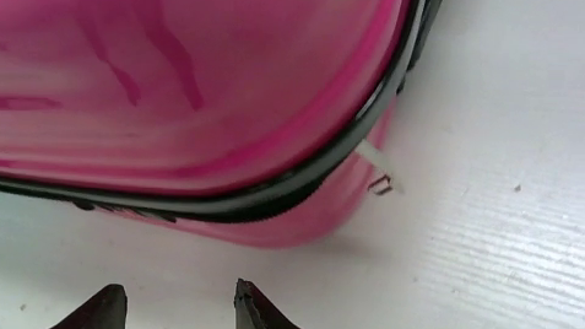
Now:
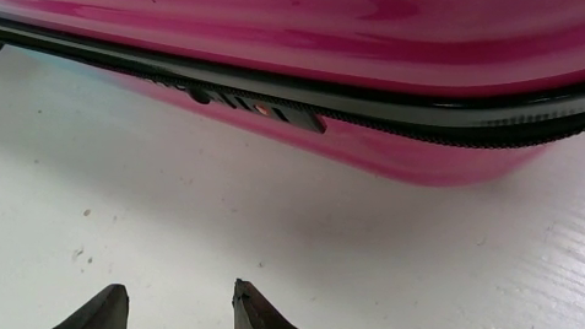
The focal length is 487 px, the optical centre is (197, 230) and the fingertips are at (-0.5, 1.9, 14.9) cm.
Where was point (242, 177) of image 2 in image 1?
[144, 259]
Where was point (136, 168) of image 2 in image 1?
[61, 263]
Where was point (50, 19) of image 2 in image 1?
out of view
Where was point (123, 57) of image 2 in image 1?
[20, 186]
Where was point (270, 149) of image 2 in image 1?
[162, 234]
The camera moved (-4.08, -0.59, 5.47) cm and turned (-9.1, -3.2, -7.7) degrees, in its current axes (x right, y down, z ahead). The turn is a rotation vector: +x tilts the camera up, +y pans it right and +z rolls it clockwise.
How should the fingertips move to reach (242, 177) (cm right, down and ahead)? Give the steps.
Same point in image 1: (144, 259)
Lens distortion: small
Without the rotation = (144, 259) rotated by (9.1, 3.2, 7.7) degrees = (173, 176)
Disparity in x = 173 - 242 = -69 px
Pixels from centre = 173 - 197 = -24 px
Depth = (focal length × move right - pixels from centre × move ahead) / disparity = (487 × (-4.08) - (-24) × 5.47) / (-69) = (-1986.96 - (-131.28)) / (-69) = -1855.68 / (-69) = 26.9 cm
Right of the camera = (x - centre x) × depth / focal length = (242 - 197) × 26.9 / 487 = 2.5 cm
Down from the camera = (y - centre y) × depth / focal length = (177 - 230) × 26.9 / 487 = -2.9 cm
Offset = (right, down, depth) - fingertips = (2.5, -2.9, 26.9) - (-0.5, 1.9, 14.9) = (3.0, -4.8, 12.0) cm
Is that point where the fingertips would close? no
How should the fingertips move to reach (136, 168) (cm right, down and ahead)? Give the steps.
Same point in image 1: (61, 263)
Lens distortion: small
Without the rotation = (61, 263) rotated by (9.1, 3.2, 7.7) degrees = (91, 169)
Disparity in x = 91 - 136 = -45 px
Pixels from centre = 91 - 197 = -106 px
Depth = (focal length × move right - pixels from centre × move ahead) / disparity = (487 × (-4.08) - (-106) × 5.47) / (-45) = (-1986.96 - (-579.82)) / (-45) = -1407.14 / (-45) = 31.3 cm
Right of the camera = (x - centre x) × depth / focal length = (136 - 197) × 31.3 / 487 = -3.9 cm
Down from the camera = (y - centre y) × depth / focal length = (168 - 230) × 31.3 / 487 = -4.0 cm
Offset = (right, down, depth) - fingertips = (-3.9, -4.0, 31.3) - (-0.5, 1.9, 14.9) = (-3.4, -5.9, 16.4) cm
Is that point where the fingertips would close? no
